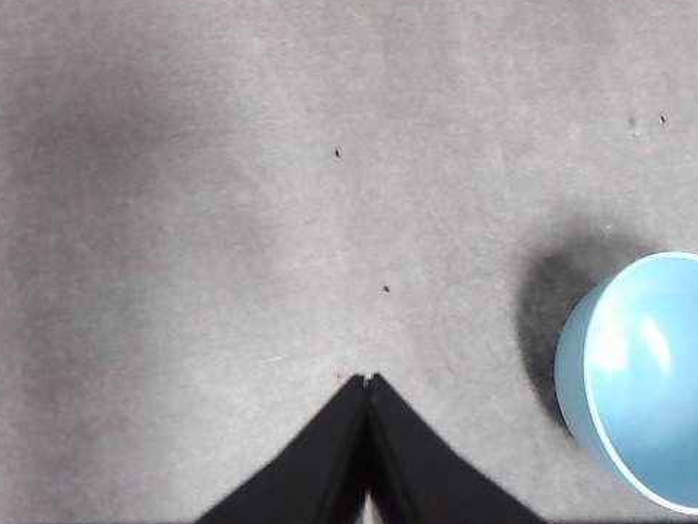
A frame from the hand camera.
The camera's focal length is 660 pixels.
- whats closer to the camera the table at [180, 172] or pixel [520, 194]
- the table at [180, 172]
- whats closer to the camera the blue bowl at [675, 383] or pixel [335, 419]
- pixel [335, 419]
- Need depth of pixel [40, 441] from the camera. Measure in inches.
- 10.6 in
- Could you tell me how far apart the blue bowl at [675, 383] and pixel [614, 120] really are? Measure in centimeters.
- 15.7 cm
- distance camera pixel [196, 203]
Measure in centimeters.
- 30.8 cm
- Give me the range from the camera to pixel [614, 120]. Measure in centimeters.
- 39.5 cm
